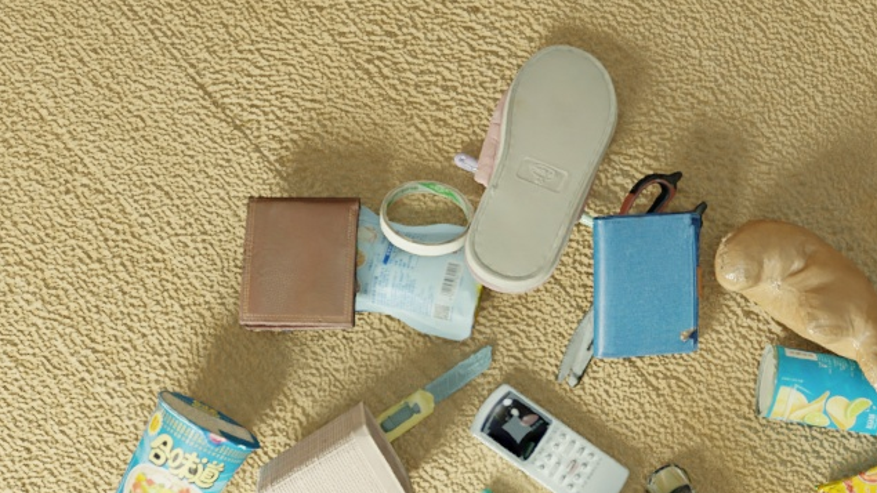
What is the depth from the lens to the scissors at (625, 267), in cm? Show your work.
Edge pixels: (680, 173), (558, 381)
True size across the view ~ 22.7 cm
Size in pixels = sqrt((680 - 558)**2 + (381 - 173)**2) = 241 px
Focal length ~ 1270 px
Distance from the camera = focal length * true size / size in pixels = 1270 * 22.7 / 241 = 119.6 cm
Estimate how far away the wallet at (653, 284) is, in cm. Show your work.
Edge pixels: (646, 212), (646, 356)
True size across the view ~ 13.2 cm
Size in pixels = 356 - 212 = 144 px
Distance from the camera = focal length * true size / size in pixels = 1270 * 13.2 / 144 = 116.4 cm
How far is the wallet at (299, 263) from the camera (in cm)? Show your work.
Edge pixels: (299, 197), (299, 329)
True size across the view ~ 11.8 cm
Size in pixels = 329 - 197 = 132 px
Distance from the camera = focal length * true size / size in pixels = 1270 * 11.8 / 132 = 113.5 cm
